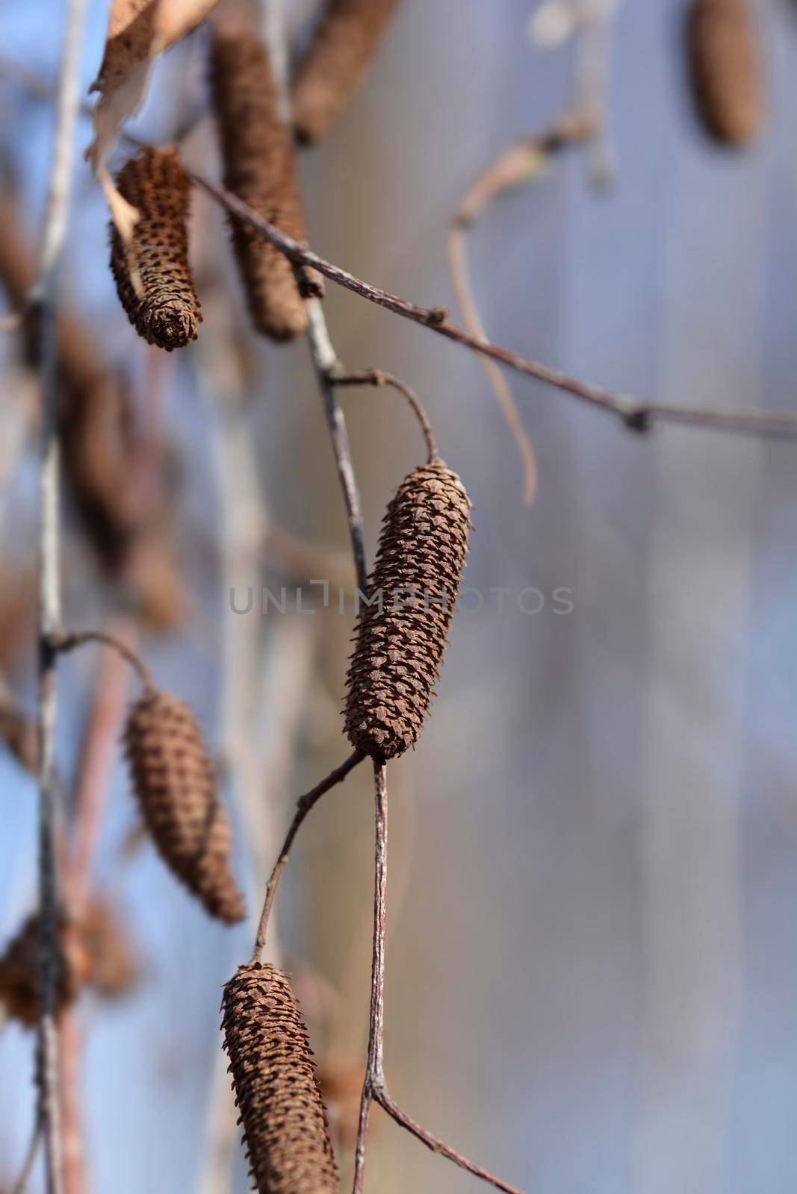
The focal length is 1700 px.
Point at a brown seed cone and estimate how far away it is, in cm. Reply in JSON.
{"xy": [258, 179], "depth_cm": 16.5}
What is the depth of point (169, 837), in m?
0.163
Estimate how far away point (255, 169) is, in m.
0.166
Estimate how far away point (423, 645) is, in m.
0.135
